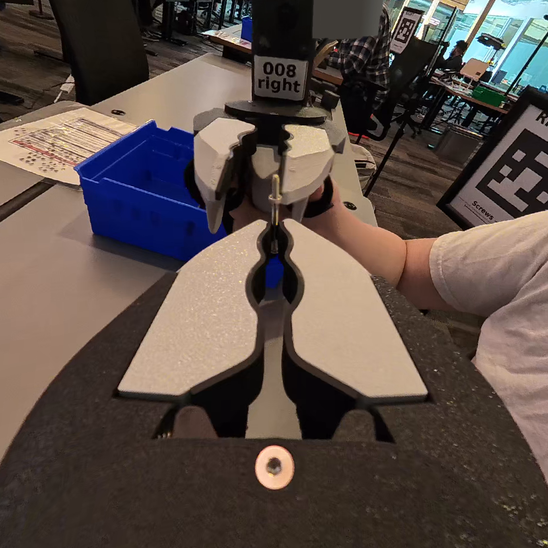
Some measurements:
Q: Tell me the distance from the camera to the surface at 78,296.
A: 370 mm
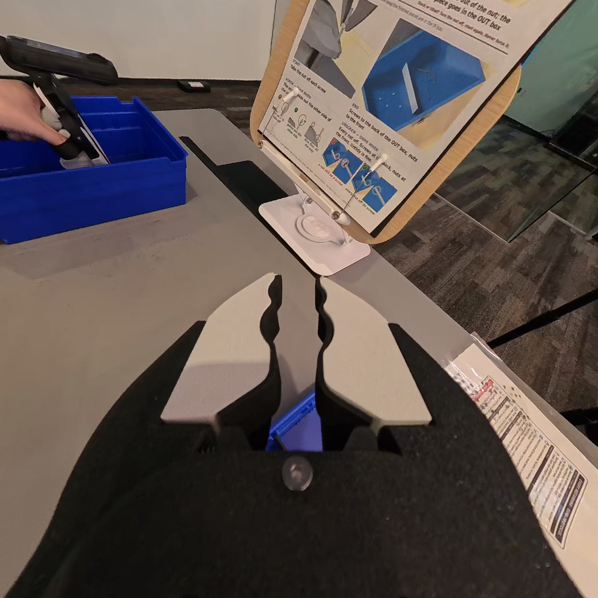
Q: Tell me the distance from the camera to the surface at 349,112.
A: 336 mm
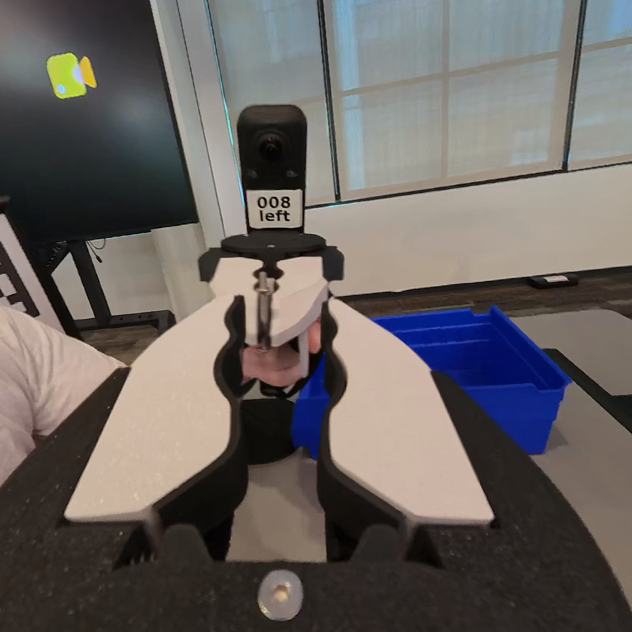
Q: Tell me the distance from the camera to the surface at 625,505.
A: 377 mm
